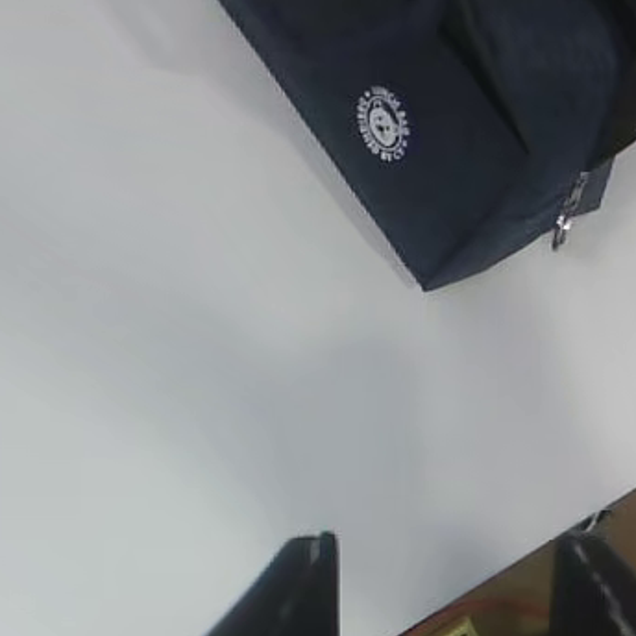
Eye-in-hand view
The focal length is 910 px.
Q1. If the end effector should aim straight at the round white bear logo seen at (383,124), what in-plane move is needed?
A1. left by 2.7 cm, then up by 2.6 cm

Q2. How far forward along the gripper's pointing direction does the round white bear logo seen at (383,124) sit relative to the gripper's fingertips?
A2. approximately 34.1 cm

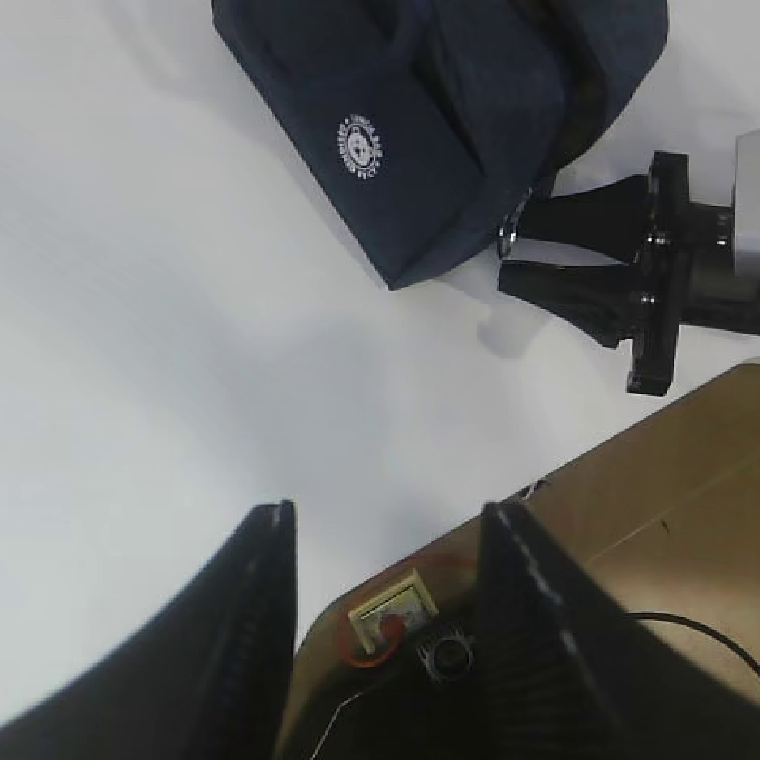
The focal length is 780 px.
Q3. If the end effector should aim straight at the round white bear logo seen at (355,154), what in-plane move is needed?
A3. left by 1.6 cm, then up by 2.5 cm

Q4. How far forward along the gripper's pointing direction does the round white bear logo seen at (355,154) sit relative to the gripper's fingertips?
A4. approximately 34.1 cm

